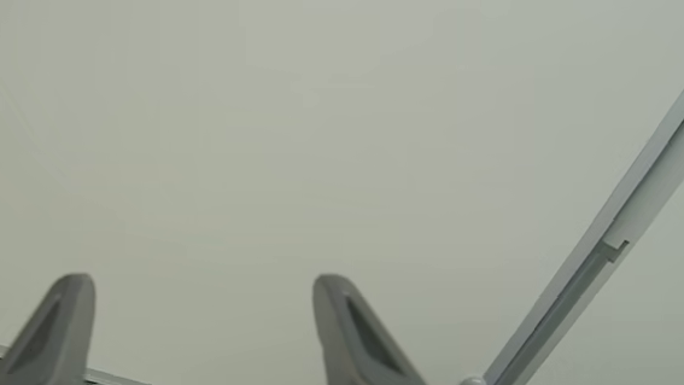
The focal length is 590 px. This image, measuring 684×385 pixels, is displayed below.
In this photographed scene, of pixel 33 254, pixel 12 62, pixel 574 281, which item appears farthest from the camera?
pixel 574 281

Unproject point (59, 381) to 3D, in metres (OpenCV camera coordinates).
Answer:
(-0.040, 0.027, 0.078)

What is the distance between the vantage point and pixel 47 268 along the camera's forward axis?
0.680 metres

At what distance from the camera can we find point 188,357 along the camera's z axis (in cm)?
77.7

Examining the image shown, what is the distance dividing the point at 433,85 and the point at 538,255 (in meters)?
0.286

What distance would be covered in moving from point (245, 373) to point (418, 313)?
0.831ft

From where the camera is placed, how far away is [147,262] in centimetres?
71.2

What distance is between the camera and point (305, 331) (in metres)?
0.802

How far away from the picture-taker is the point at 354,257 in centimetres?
77.7

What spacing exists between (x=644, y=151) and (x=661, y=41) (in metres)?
0.133

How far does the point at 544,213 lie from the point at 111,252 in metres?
0.554

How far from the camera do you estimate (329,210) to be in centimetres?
74.5

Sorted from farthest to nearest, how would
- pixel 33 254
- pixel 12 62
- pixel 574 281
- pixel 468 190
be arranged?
pixel 574 281
pixel 468 190
pixel 33 254
pixel 12 62

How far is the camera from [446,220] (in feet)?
2.586

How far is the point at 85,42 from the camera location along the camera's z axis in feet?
1.991

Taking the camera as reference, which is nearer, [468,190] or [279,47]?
[279,47]

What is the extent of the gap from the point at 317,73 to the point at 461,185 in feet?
0.764

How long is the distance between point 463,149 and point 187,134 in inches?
13.04

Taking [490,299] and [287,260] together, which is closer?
[287,260]

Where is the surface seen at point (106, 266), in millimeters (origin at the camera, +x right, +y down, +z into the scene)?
(-290, 90, 696)

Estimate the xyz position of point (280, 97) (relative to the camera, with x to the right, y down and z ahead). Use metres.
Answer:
(-0.070, -0.108, 0.680)

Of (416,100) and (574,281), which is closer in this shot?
(416,100)

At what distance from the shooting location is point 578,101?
76.9 cm
